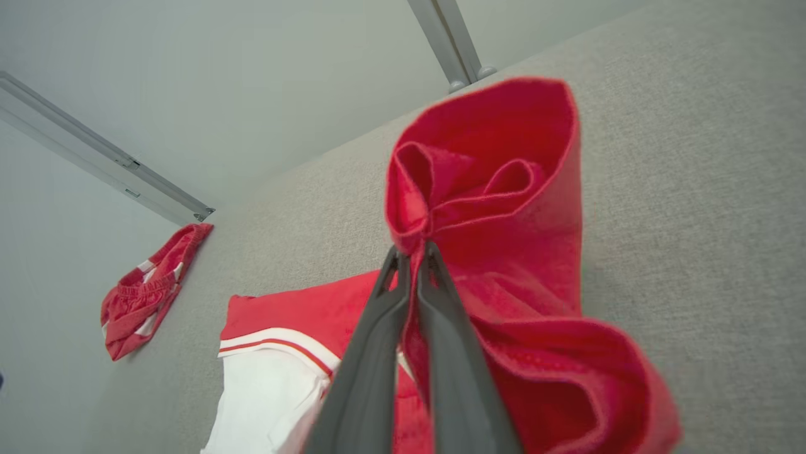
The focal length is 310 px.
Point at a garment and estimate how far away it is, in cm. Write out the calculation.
Pixel: (138, 300)
Opposite edges: (108, 351), (181, 228)
Apparent size = √((181 − 108)² + (351 − 228)²) = 143 px
True size ≈ 21.8 cm
Distance = focal length × true size / apparent size = 310 × 21.8 / 143 = 47.3 cm
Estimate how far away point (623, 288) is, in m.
0.17
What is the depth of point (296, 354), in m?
0.24
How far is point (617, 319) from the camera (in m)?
0.16
